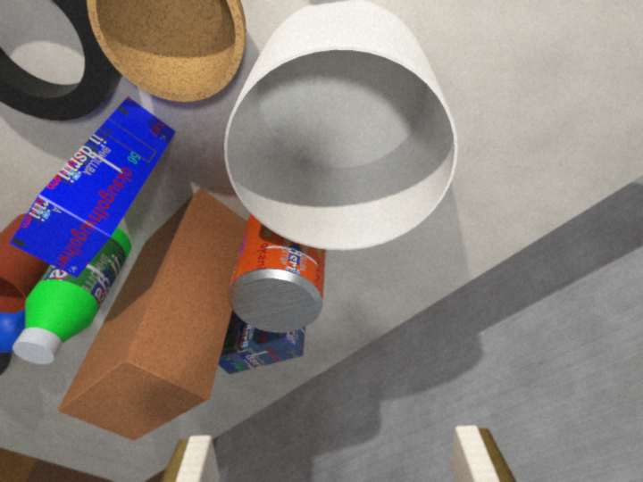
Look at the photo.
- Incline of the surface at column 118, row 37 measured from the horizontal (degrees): 79
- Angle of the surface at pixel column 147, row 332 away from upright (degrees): 0
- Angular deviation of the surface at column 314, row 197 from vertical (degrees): 1
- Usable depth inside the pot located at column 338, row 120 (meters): 0.10
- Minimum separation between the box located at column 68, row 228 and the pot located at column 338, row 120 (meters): 0.07
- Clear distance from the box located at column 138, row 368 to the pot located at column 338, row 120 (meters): 0.08
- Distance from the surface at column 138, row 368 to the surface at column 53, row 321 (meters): 0.13
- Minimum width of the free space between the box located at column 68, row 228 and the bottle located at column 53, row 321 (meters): 0.08
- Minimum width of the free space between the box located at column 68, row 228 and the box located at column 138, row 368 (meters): 0.04
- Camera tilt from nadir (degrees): 42
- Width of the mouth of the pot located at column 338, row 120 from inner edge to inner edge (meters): 0.13
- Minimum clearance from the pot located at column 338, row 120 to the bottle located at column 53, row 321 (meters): 0.19
